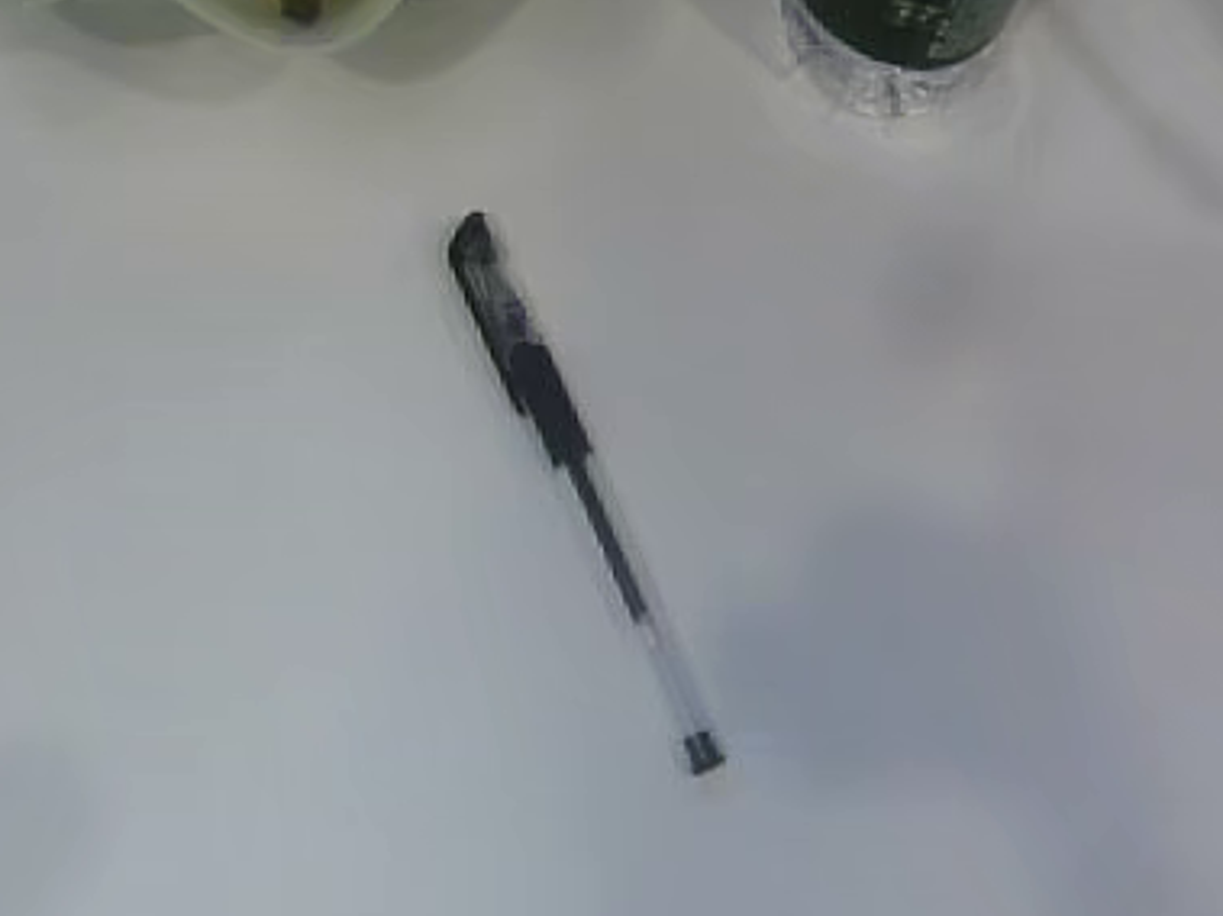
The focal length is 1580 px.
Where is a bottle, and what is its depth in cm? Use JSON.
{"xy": [898, 14], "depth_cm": 38.2}
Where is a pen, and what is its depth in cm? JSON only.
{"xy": [527, 369], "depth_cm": 38.7}
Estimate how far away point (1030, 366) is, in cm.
41.5
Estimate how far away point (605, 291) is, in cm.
40.2
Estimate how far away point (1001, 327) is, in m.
0.417
